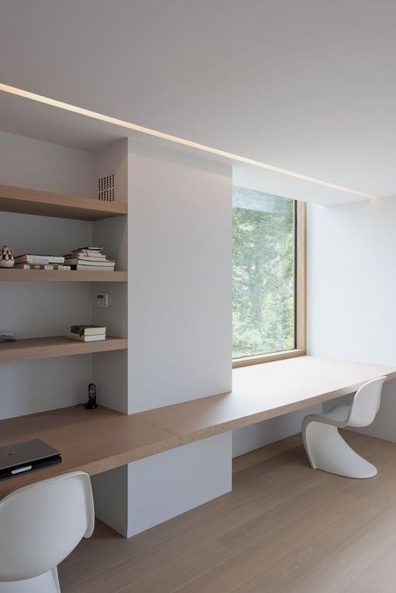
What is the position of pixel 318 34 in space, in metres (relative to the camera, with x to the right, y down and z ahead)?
(0.42, -0.91, 1.56)

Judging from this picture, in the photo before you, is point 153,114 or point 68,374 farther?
point 68,374

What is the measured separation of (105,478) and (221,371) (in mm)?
1047

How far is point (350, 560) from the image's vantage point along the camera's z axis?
2.46 metres

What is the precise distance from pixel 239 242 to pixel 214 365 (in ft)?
4.86

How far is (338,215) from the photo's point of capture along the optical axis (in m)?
4.69

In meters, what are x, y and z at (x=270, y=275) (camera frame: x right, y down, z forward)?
(0.75, -0.22, 4.63)

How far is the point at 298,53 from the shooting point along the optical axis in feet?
5.53

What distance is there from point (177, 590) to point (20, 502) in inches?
44.6

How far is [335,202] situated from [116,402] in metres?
3.10

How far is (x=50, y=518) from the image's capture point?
1586 millimetres

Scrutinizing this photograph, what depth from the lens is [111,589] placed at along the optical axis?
87.3 inches

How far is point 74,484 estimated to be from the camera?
1644mm

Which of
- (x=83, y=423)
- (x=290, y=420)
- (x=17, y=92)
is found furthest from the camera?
(x=290, y=420)

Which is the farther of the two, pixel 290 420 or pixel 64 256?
pixel 290 420

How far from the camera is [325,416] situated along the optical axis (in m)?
3.57

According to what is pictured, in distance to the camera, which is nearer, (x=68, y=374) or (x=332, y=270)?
(x=68, y=374)

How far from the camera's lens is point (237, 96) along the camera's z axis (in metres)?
2.06

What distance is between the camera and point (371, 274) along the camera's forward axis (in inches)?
174

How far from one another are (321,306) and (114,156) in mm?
2952

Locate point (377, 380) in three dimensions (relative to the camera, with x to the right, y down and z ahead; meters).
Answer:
(1.37, 0.64, 3.45)

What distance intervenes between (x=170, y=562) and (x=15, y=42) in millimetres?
2528

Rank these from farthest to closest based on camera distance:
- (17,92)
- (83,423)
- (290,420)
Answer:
(290,420) > (83,423) > (17,92)
